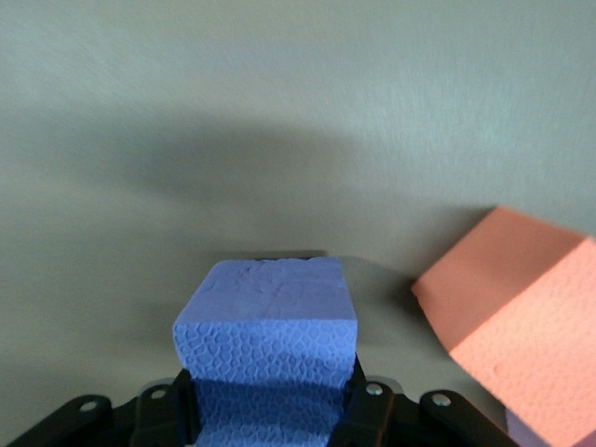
1. Okay, how far behind the purple block at pixel (265, 326) does the point at (397, 288) sit in centimeters?
About 7.0 centimetres.
2. Estimate how far the point at (56, 341) lies from the orange block at pixel (517, 326) in the physical scene. I need it in centimeters.
About 23.2 centimetres.
3. Quick one: depth of the orange block at pixel (517, 326) in centimeters?
About 11.8 centimetres.
4. Need to know if the point at (56, 341) is further from the camera than the point at (299, 97). Yes or no?
Yes.
5. Of the point at (352, 159) and the point at (0, 303), is the latter farther from the camera? Yes or no?
Yes.
6. How much distance lies between the point at (397, 288) and the purple block at pixel (265, 326), point to point in centimeters?
About 9.3 centimetres.
7. Check whether the distance from the camera to the point at (535, 88) exceeds 7.9 centimetres. Yes or no?
Yes.
8. Depth to the point at (182, 196), please. I need it in centimeters.
About 18.1 centimetres.
